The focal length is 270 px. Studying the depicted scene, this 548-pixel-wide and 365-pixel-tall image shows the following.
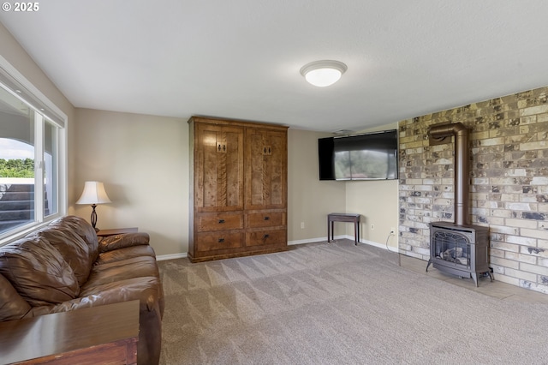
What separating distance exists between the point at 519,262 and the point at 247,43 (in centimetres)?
389

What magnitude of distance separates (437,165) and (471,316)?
2.27 m

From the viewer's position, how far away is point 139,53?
221 centimetres

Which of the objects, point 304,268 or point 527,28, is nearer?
point 527,28

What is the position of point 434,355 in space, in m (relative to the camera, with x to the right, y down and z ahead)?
(1.16, 1.24, 1.92)

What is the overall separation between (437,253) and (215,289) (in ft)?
9.77

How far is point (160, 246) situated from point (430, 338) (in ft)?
12.3

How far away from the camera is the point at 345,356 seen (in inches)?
75.1

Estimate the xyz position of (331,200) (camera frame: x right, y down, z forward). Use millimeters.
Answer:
(1250, 380, 5754)

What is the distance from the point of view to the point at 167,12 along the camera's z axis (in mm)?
1685

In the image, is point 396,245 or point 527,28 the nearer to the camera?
point 527,28

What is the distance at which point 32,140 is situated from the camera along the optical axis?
2.57 metres

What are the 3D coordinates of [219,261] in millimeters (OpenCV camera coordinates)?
(-848, 1235, 4148)

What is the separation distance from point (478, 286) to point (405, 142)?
7.81ft

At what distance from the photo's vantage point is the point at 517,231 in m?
3.18

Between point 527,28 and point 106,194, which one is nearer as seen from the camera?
point 527,28

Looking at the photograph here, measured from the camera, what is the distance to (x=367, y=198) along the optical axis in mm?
5387

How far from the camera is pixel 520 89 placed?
3.08 meters

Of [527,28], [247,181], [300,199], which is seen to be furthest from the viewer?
[300,199]

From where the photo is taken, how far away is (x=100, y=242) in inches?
117

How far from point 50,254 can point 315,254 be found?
144 inches

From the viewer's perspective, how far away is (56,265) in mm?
1706

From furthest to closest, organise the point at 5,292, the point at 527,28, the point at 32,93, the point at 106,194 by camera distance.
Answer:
1. the point at 106,194
2. the point at 32,93
3. the point at 527,28
4. the point at 5,292
